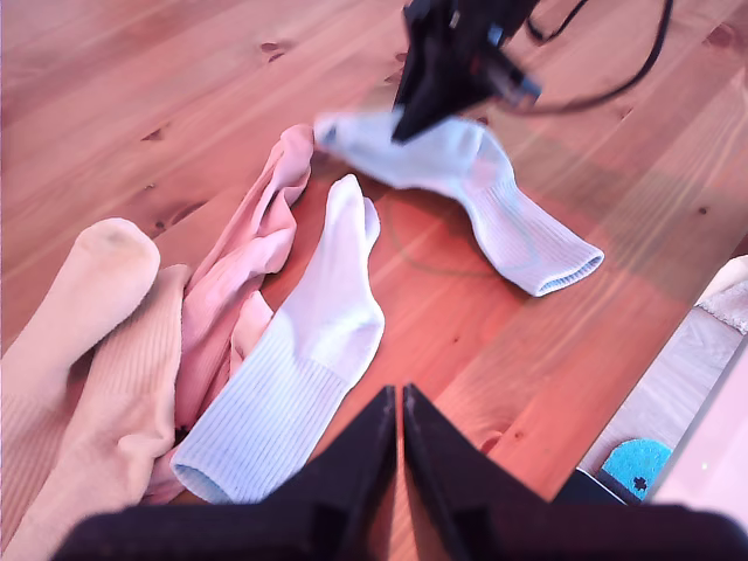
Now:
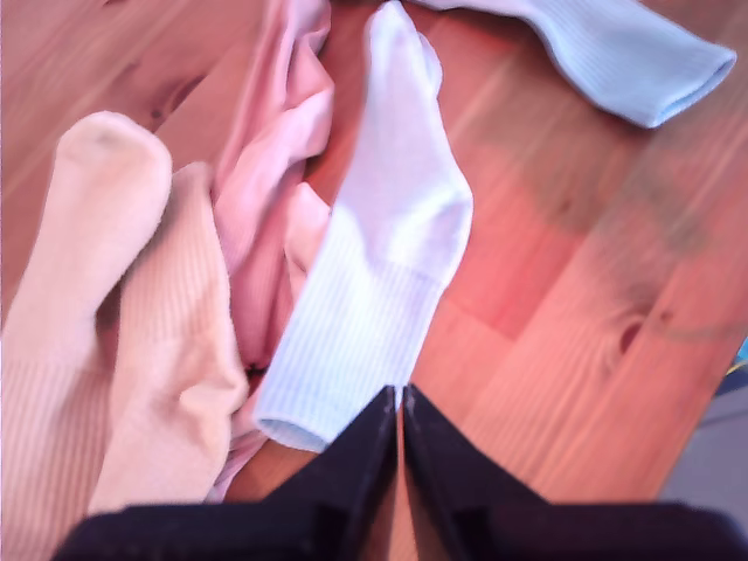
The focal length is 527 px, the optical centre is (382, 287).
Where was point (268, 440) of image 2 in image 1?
[181, 489]
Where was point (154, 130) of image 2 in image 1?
[154, 236]
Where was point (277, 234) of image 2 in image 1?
[229, 326]
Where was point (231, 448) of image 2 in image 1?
[149, 490]
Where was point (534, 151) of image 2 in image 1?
[439, 295]
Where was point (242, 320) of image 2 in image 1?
[184, 389]
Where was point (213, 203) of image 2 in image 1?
[184, 296]
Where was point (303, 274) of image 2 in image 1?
[241, 359]
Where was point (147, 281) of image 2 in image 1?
[118, 347]
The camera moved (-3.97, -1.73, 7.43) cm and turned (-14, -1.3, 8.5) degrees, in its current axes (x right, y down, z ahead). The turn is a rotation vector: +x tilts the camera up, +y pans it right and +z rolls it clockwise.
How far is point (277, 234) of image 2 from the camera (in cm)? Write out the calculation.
Same point in image 1: (229, 326)
Lens distortion: small
With the camera's turn undone = (229, 326) rotated by (14, 1.3, -8.5) degrees = (239, 218)
Shift in x = 239 - 277 = -38 px
Pixels from centre = 239 - 382 = -143 px
Depth = (focal length · move right - pixels from centre · move ahead) / shift = (527 · (-3.97) - (-143) · 7.43) / (-38) = (-2092.19 - (-1062.49)) / (-38) = -1029.7 / (-38) = 27.1 cm
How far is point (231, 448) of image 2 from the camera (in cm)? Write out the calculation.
Same point in image 1: (149, 490)
Lens distortion: small
With the camera's turn undone = (149, 490) rotated by (14, 1.3, -8.5) degrees = (199, 380)
Shift in y = 380 - 448 = -68 px
Pixels from centre = 380 - 287 = 93 px
Depth = (focal length · move down - pixels from centre · move ahead) / shift = (527 · (-1.73) - 93 · 7.43) / (-68) = (-911.71 - 690.99) / (-68) = -1602.7 / (-68) = 23.6 cm
